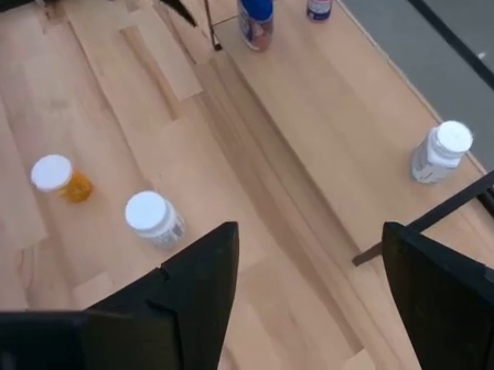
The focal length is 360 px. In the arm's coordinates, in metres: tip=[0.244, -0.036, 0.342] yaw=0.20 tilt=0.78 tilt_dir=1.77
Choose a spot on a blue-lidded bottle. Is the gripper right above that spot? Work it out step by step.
Blue-lidded bottle: pixel (254, 13)
Going straight down, the gripper lands at: (287, 308)
Offset right in the picture ≈ -0.043 m
Offset up in the picture ≈ 0.350 m
Picture right, in the arm's axes = (cos(yaw), sin(yaw)) = (cos(0.20), sin(0.20)) = (0.980, 0.199)
Picture up, in the arm's axes = (-sin(yaw), cos(yaw)) = (-0.199, 0.980)
Move = offset right * picture right + offset up * picture up = -0.043 * (0.980, 0.199) + 0.350 * (-0.199, 0.980) = (-0.112, 0.334) m
New position = tip + move = (0.244, -0.036) + (-0.112, 0.334) = (0.132, 0.298) m
Distance to move = sqrt((-0.112)^2 + 0.334^2) = 0.352 m
Lined up (within 0.02 m)? 0.352 >= 0.02, so no
